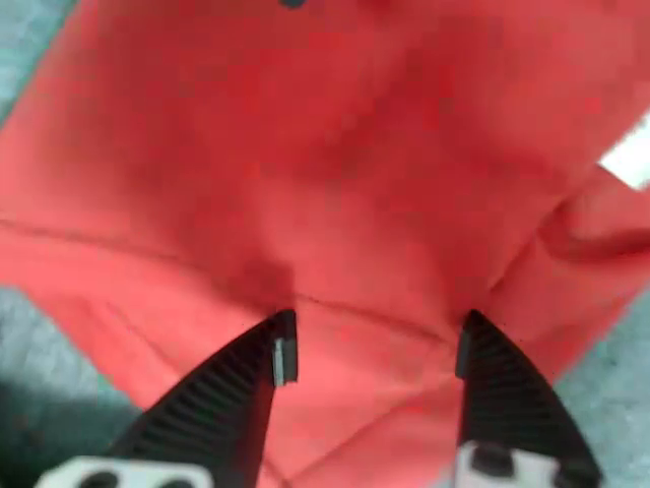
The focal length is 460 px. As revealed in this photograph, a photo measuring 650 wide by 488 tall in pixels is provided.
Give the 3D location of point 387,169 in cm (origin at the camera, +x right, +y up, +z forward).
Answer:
(2.0, 2.0, 13.1)

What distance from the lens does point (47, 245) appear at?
123mm

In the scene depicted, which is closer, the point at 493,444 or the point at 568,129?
the point at 493,444

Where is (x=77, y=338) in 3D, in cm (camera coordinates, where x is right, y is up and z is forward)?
(-6.8, -2.8, 13.2)

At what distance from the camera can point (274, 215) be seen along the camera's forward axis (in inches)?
5.26

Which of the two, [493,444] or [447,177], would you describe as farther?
[447,177]

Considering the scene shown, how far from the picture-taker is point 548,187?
0.427 ft

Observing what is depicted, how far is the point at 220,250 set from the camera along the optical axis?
5.28 inches

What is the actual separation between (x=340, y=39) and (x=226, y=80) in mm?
31

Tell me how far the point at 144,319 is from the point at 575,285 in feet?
0.414

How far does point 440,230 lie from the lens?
135 millimetres

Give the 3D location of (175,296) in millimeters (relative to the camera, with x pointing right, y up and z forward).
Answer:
(-41, -16, 135)

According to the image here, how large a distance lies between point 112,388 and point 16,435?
0.041 metres

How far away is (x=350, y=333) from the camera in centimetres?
14.2

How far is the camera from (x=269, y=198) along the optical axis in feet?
0.433

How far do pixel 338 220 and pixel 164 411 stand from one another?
0.069 metres

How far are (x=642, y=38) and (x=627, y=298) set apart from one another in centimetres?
7.0

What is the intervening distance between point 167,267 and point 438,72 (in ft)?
0.300

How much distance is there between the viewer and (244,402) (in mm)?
97

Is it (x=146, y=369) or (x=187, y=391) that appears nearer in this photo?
(x=187, y=391)

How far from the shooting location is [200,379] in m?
0.101
